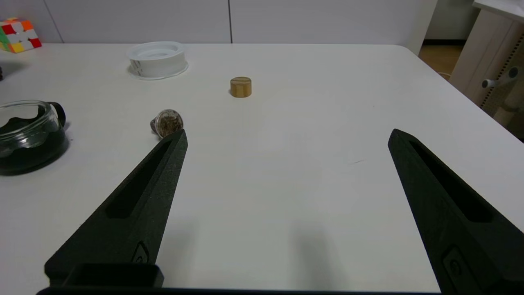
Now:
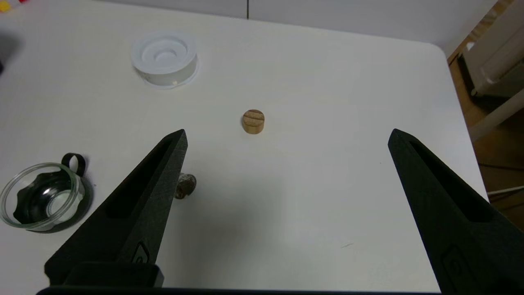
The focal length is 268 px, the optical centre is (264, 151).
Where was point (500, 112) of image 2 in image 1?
hidden
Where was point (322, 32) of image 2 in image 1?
[298, 45]
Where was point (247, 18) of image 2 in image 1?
[231, 42]
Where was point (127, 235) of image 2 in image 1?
on the gripper
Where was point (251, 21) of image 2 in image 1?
[235, 43]
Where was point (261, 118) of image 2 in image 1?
[248, 80]
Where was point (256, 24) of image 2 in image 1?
[238, 45]
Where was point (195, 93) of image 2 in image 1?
[184, 80]
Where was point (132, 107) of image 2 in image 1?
[122, 91]
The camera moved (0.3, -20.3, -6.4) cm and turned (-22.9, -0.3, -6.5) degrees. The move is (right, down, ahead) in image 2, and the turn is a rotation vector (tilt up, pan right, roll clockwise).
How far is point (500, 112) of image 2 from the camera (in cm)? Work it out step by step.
Match in image 1: hidden, so can't triangulate
Depth ≈ 117.4 cm
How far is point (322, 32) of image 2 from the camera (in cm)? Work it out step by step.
Match in image 1: (298, 45)
Lens distortion: small
With the camera's turn undone = (298, 45) rotated by (22.9, 0.3, 6.5) degrees = (332, -105)
Parallax in y = -105 − 32 = -137 px
Pixels from centre = -105 − 151 = -256 px
Depth = (focal length × move down − pixels from centre × move ahead) ÷ parallax = (268 × (-20.3) − (-256) × (-6.4)) ÷ (-137) = (-5440.4 − 1638.4) ÷ (-137) = -7078.8 ÷ (-137) = 51.7 cm
